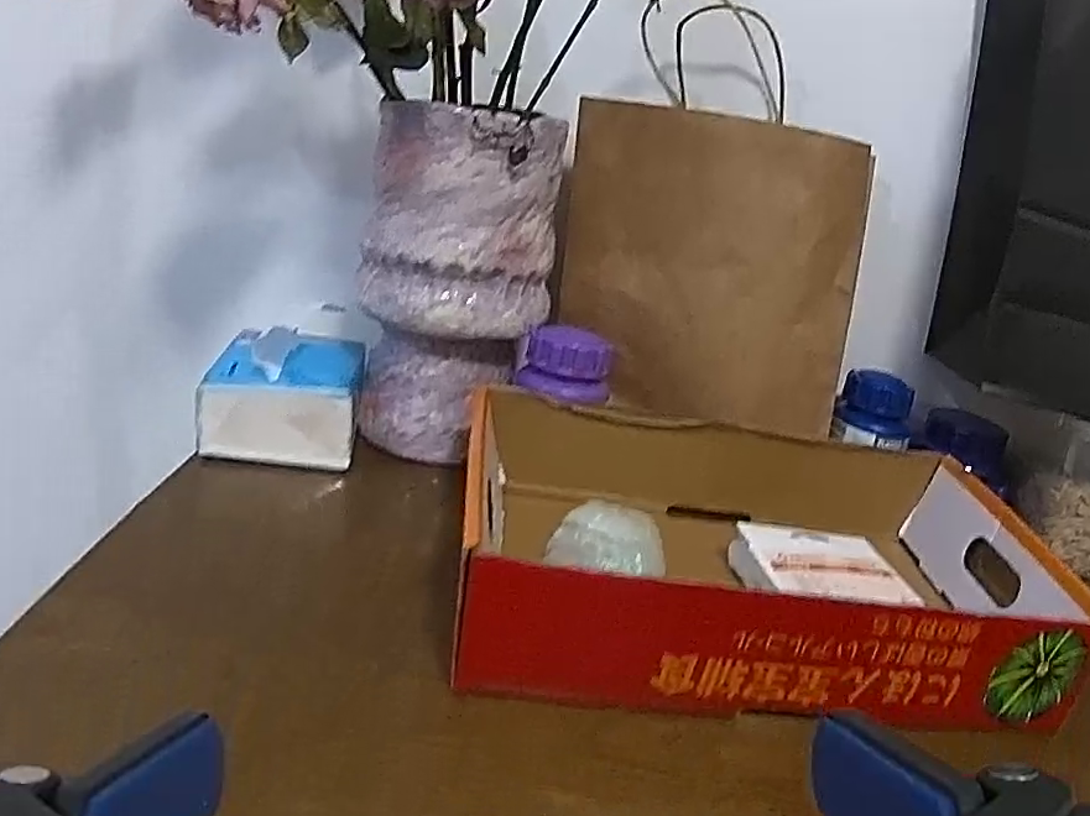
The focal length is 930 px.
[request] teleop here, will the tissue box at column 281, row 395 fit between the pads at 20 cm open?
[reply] Yes
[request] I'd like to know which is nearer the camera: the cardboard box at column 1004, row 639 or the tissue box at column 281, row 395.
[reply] cardboard box
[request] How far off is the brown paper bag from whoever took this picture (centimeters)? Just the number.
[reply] 58.1
